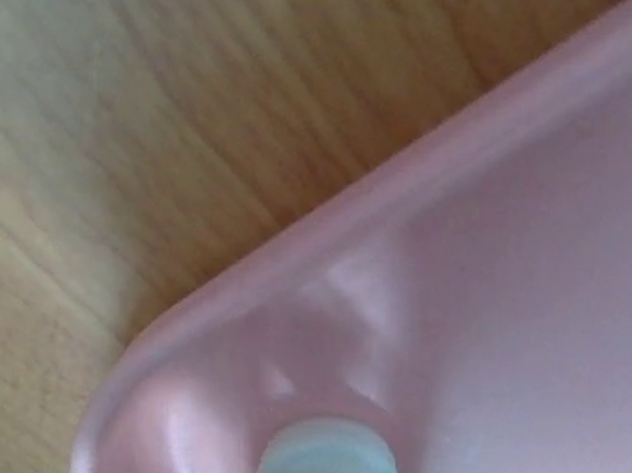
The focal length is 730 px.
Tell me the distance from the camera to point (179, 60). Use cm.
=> 7.1 cm
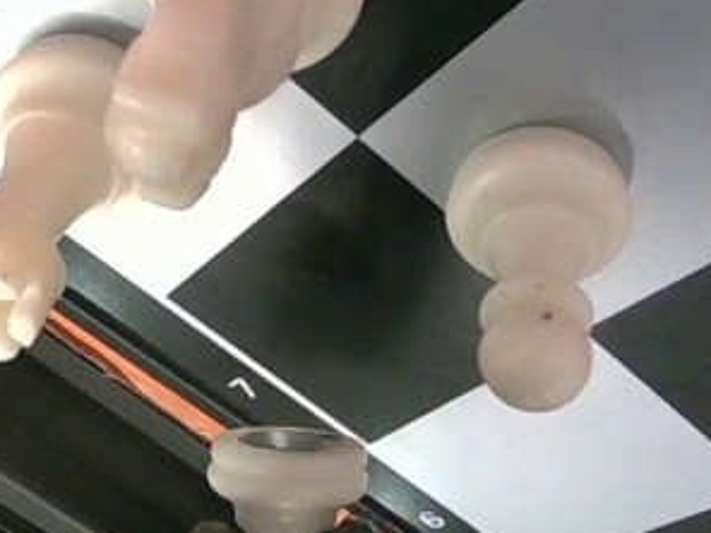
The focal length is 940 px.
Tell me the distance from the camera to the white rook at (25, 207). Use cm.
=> 7.1 cm
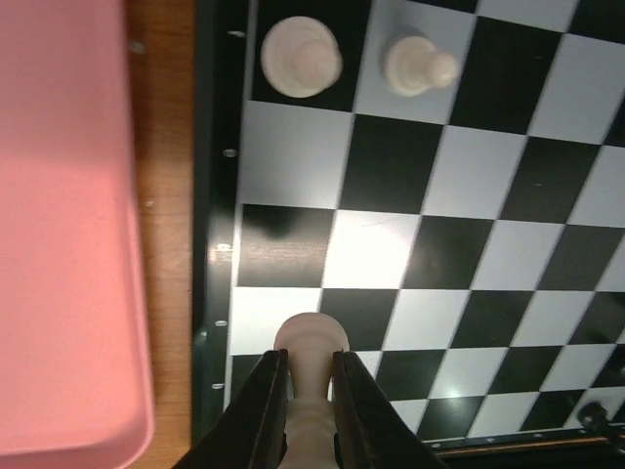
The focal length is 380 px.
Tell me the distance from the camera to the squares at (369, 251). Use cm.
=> 13.9 cm
